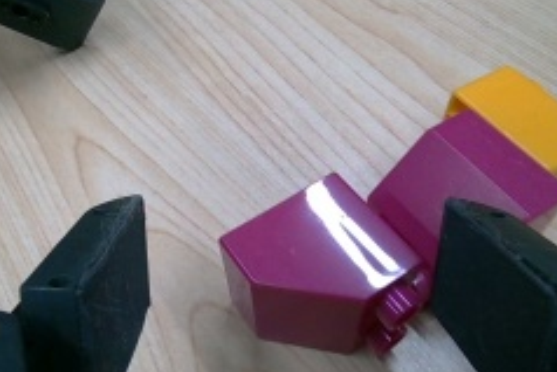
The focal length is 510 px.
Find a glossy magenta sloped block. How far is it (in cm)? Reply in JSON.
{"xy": [328, 281], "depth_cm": 10.0}
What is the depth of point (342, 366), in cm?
12.3
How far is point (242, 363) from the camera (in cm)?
12.5
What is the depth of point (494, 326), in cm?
8.0
